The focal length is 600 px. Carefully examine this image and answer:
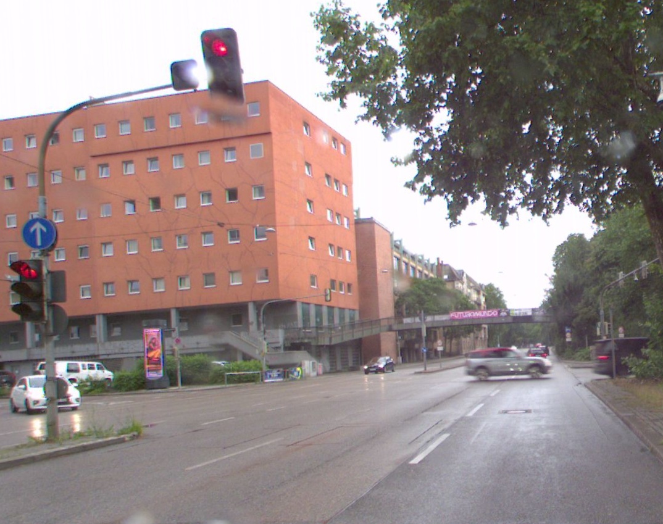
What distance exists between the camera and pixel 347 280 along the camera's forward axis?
74067mm

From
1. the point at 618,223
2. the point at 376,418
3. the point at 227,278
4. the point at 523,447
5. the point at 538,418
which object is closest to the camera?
the point at 523,447

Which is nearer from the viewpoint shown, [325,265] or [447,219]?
[447,219]

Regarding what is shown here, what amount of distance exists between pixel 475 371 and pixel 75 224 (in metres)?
53.6

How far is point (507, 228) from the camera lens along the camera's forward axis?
996 inches

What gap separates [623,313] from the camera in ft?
200

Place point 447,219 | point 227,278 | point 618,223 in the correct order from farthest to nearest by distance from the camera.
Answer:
point 227,278 → point 618,223 → point 447,219

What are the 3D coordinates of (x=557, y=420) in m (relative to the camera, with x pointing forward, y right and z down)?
(11.31, 4.49, 3.13)

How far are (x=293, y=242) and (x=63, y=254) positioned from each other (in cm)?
2342

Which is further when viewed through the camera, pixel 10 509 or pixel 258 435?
pixel 258 435

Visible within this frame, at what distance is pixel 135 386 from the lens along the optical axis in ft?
154

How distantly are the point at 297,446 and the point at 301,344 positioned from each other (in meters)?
50.1

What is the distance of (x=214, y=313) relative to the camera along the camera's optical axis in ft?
221

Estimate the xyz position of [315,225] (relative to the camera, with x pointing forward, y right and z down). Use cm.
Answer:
(6867, -100, -376)

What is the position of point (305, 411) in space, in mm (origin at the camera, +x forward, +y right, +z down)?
(17385, -643, 4103)

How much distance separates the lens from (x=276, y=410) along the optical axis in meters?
18.1

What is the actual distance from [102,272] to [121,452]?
60828 millimetres

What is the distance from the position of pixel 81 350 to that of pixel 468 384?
174ft

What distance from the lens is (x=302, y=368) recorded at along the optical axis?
50866 mm

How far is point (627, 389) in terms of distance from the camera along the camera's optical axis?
16.0 metres

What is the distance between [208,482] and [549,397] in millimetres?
11554

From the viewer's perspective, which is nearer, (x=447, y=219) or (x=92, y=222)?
(x=447, y=219)

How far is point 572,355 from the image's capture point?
56393 mm
